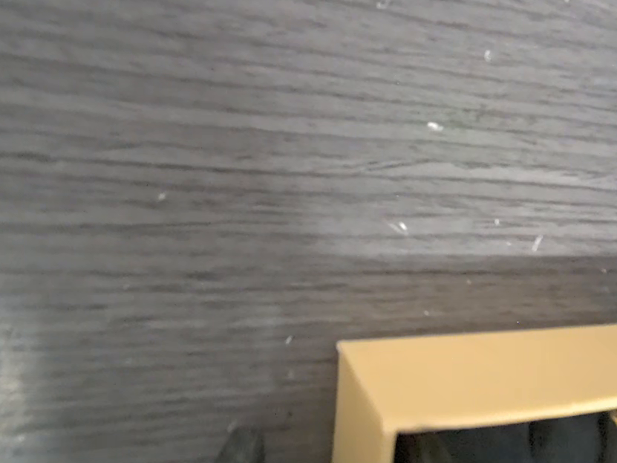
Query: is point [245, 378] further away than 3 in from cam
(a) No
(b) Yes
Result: b
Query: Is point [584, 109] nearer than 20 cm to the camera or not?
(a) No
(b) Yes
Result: b
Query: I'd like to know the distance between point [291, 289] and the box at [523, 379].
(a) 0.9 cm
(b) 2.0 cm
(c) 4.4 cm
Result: c
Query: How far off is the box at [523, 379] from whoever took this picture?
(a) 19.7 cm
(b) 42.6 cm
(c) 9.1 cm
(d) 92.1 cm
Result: c
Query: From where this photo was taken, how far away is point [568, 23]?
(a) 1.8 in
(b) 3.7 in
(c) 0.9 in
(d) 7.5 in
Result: b
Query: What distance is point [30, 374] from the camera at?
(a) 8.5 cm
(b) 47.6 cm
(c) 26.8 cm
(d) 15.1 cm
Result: a
